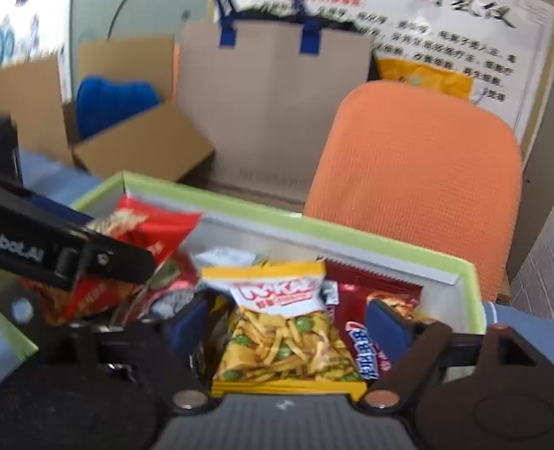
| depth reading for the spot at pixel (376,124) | 20 inches |
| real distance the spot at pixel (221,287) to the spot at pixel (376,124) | 18 inches |
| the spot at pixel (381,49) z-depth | 29 inches |
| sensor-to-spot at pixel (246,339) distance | 5 inches |
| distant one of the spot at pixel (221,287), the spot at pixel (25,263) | the spot at pixel (221,287) |
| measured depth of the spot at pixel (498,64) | 24 inches |
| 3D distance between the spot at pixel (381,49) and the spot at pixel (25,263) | 34 inches |
